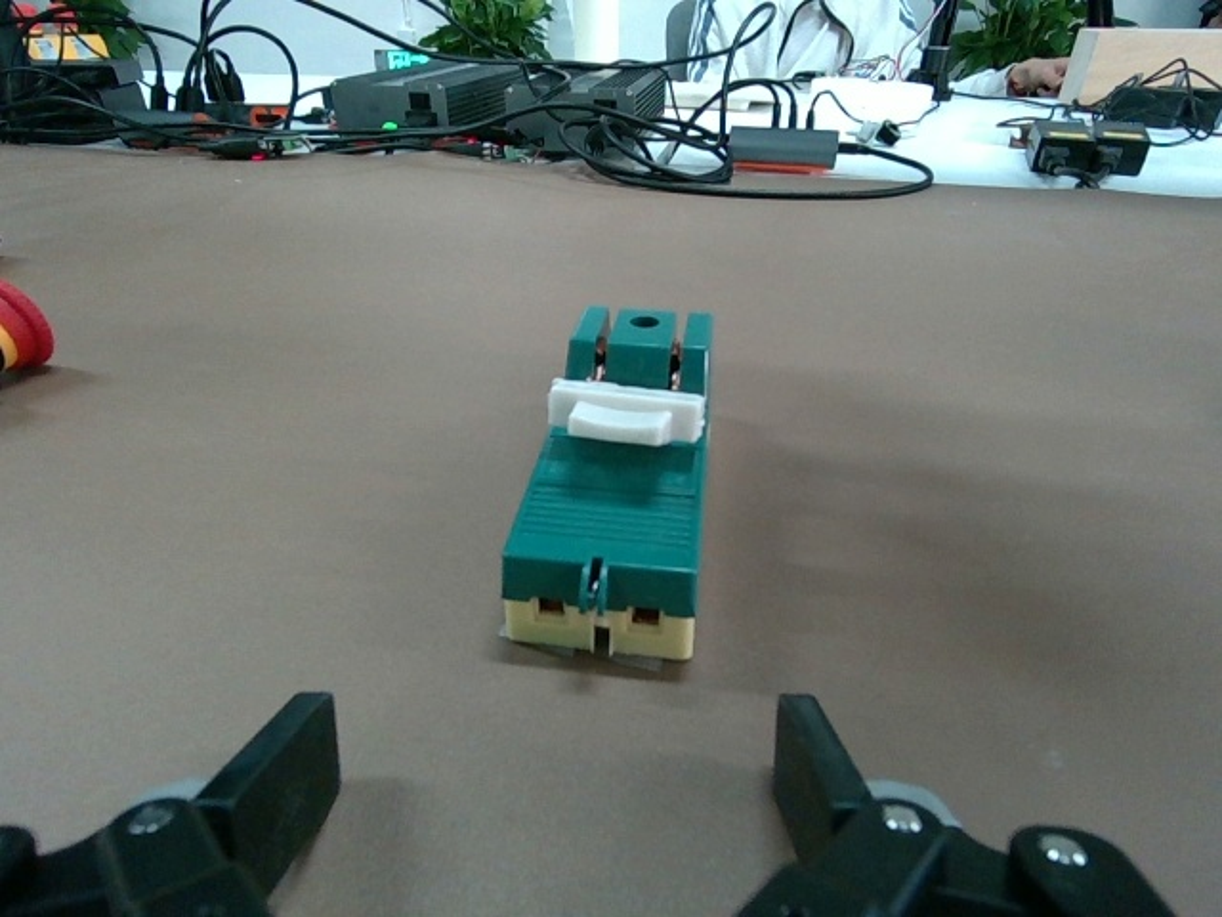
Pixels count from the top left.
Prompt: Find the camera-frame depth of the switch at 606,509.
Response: 17.4 cm or so.

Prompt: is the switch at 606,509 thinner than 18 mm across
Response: nope

